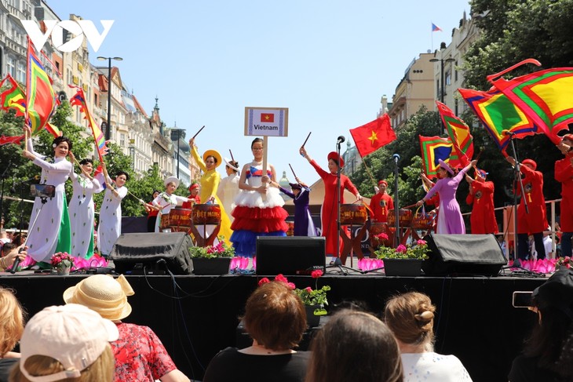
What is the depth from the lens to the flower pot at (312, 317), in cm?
634.0
